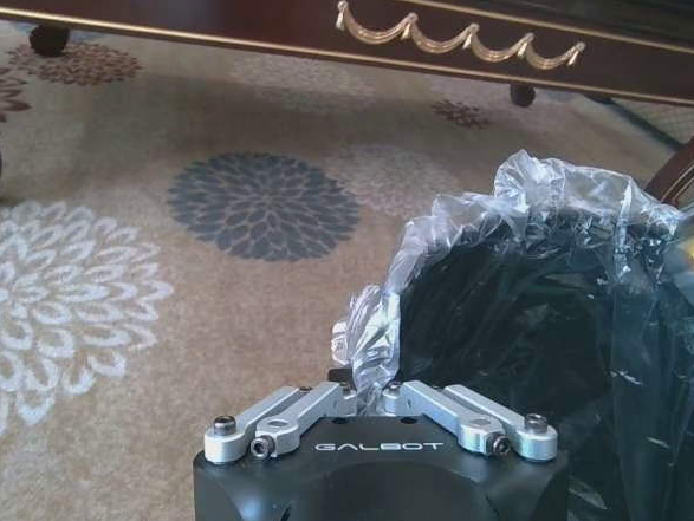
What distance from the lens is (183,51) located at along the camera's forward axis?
143.7 cm

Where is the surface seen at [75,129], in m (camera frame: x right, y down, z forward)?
(-0.578, -0.279, 0.980)

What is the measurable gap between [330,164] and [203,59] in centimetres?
64.8

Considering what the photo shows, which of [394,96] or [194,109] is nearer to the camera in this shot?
[194,109]

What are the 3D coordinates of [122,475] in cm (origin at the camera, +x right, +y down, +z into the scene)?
(-24.2, 23.2, 49.1)

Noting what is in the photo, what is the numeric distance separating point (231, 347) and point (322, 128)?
2.503 ft

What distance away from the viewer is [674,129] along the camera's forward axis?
1682 millimetres

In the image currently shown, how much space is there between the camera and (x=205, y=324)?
2.194ft

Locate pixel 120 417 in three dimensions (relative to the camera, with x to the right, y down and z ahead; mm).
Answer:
(-267, 185, 537)

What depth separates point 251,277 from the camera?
76.3cm

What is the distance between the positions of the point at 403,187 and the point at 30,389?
81.9cm

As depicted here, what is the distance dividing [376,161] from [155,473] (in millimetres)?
866

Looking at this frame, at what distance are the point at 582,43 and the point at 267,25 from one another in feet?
1.79

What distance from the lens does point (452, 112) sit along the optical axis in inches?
60.11

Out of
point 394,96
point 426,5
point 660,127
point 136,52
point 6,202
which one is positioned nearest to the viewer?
point 426,5

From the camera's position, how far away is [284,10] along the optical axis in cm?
65.8

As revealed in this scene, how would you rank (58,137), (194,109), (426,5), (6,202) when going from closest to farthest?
1. (426,5)
2. (6,202)
3. (58,137)
4. (194,109)

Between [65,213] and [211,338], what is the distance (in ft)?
1.20

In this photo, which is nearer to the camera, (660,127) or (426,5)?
(426,5)

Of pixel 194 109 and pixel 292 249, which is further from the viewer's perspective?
pixel 194 109

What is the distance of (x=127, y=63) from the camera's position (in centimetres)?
128.1

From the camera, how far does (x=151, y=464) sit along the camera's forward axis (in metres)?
0.51

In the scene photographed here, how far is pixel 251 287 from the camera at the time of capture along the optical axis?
2.442 feet
